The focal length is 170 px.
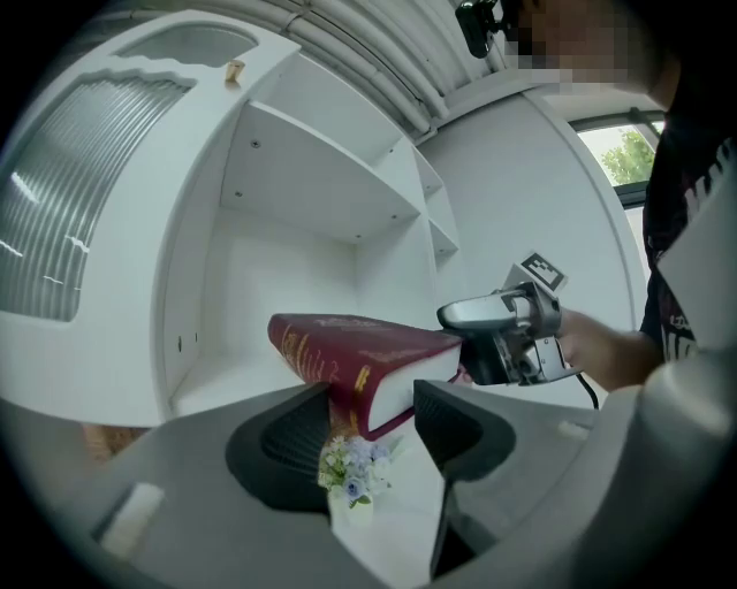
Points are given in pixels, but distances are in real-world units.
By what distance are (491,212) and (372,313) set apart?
2.799ft

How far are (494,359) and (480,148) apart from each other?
1.276 metres

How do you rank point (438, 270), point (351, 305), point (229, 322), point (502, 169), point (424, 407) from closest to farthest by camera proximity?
point (424, 407), point (229, 322), point (351, 305), point (438, 270), point (502, 169)

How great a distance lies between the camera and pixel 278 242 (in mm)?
368

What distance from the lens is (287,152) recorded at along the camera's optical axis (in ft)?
0.663

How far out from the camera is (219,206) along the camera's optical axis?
269 millimetres

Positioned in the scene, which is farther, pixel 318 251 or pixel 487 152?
pixel 487 152

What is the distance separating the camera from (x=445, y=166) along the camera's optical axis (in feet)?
3.100

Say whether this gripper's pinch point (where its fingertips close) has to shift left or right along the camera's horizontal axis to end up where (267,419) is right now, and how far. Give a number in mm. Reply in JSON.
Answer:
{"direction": "left", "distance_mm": 43}

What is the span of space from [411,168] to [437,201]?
0.288 metres

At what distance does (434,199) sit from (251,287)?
2.407 ft

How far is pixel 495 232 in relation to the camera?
746mm

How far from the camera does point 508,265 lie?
70.1cm

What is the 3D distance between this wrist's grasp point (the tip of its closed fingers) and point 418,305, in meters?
0.288

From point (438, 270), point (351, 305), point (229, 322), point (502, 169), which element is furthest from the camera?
point (502, 169)

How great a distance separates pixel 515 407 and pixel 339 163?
0.335m

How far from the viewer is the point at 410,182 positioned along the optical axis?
41.2cm

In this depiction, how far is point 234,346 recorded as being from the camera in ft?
0.903

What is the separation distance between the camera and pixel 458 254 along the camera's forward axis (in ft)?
1.929

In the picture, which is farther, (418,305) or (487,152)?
(487,152)

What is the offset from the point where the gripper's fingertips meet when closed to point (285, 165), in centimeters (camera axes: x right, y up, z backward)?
(-14.4, 26.4, -11.5)

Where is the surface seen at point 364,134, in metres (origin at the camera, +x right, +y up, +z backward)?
(-0.016, 0.498, -0.422)

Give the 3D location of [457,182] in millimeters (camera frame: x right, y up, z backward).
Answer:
(539, 694, -889)

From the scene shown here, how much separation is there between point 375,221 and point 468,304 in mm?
340

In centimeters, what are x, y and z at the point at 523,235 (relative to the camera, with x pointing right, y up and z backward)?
(74.0, 29.0, -65.2)

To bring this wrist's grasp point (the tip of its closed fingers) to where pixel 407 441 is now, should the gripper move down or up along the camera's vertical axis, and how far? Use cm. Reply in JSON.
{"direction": "down", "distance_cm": 31.7}

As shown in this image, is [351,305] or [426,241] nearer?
[426,241]
